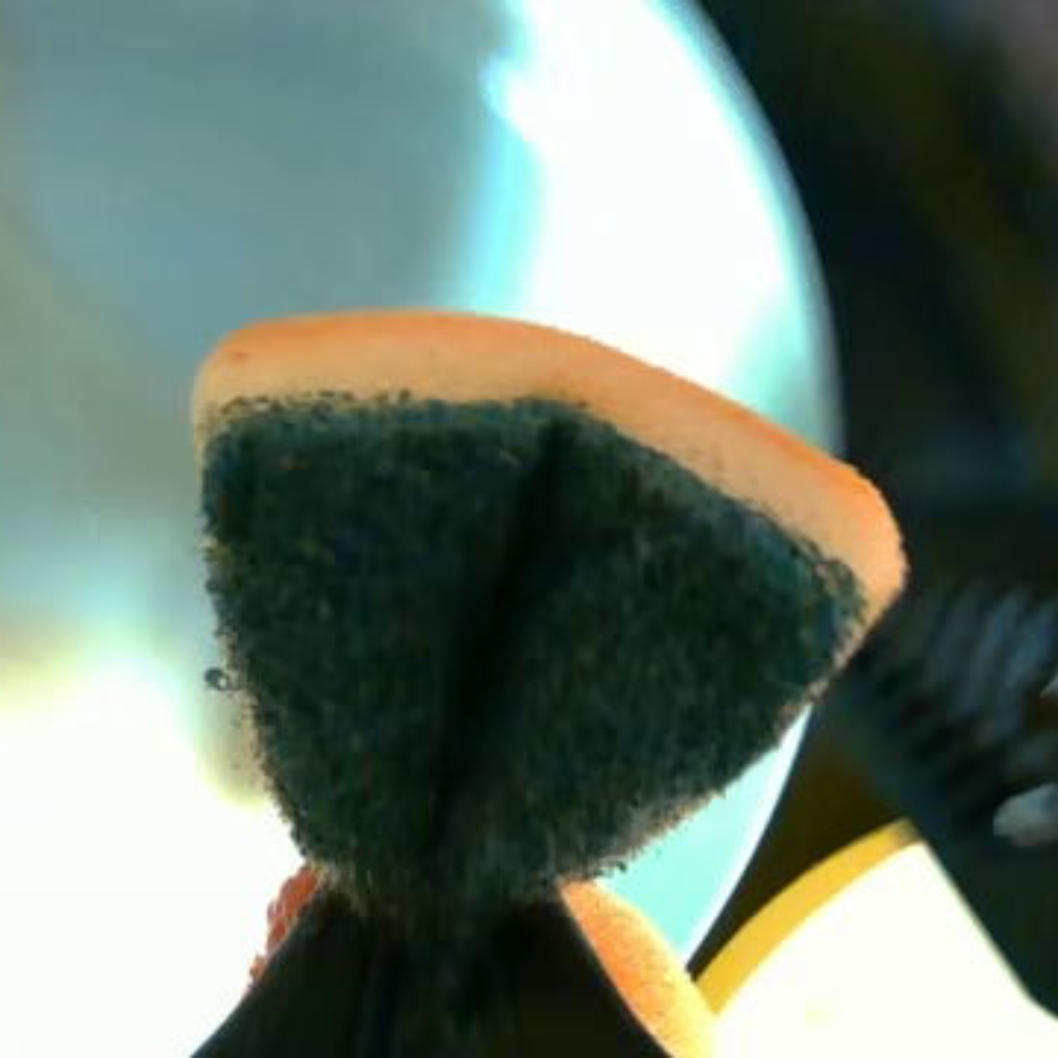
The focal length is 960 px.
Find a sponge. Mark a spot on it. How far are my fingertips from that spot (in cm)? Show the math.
Where the fingertips would meet: pixel (426, 868), depth ≈ 9.5 cm
Sponge: pixel (556, 574), depth ≈ 6.8 cm
Ahead = object depth - fingertip depth = 6.8 - 9.5 = -2.7 cm
Right of the fingertips ≈ 0.9 cm
Down from the fingertips ≈ -3.1 cm
Distance = √(ahead² + right² + down²) = √((-2.7)² + 0.9² + (-3.1)²) = 4.2 cm
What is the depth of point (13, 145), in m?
0.113
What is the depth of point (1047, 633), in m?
0.111
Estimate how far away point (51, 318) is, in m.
0.119
